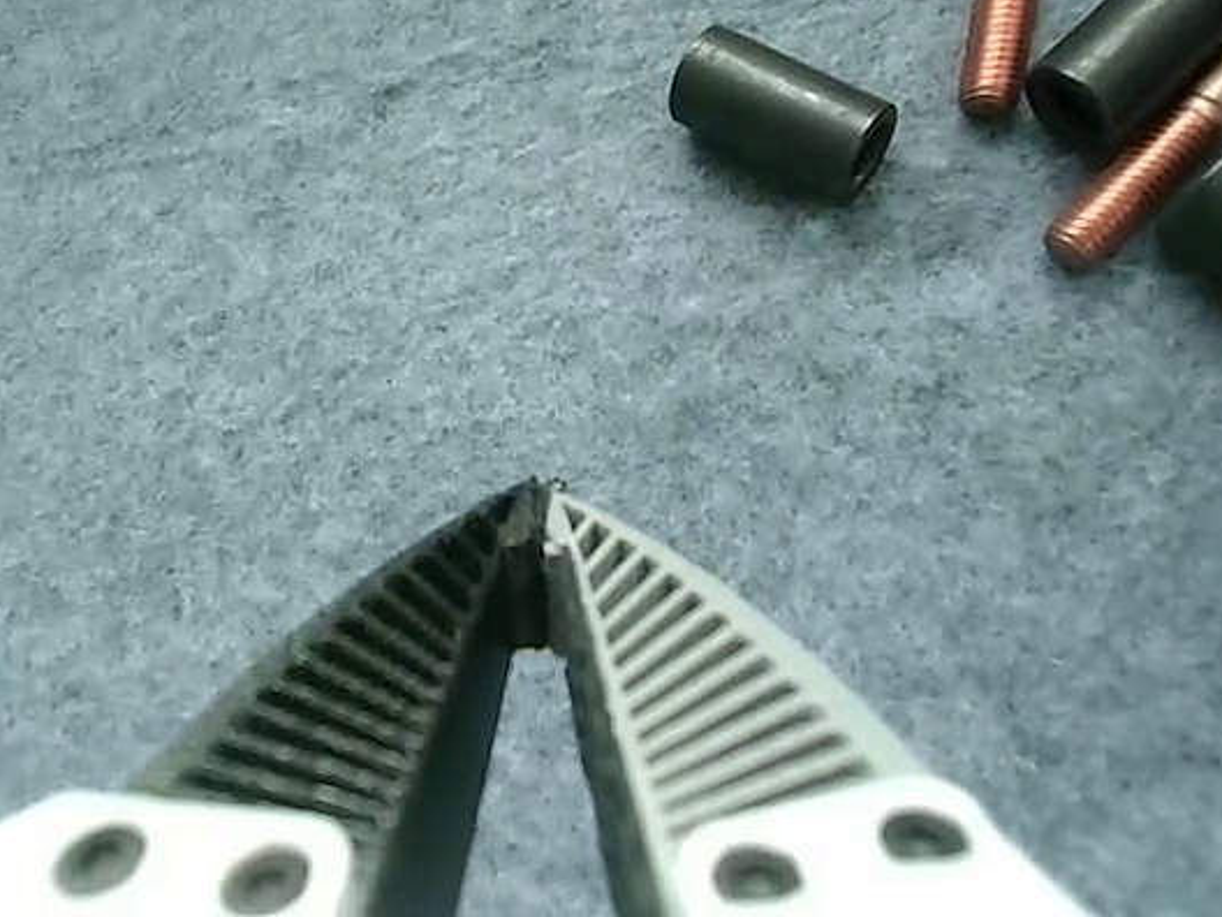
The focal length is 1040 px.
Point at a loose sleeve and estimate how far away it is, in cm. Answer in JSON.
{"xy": [781, 112], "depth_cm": 16.9}
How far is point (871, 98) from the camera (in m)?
0.167
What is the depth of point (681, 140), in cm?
18.9
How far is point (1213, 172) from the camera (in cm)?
15.2
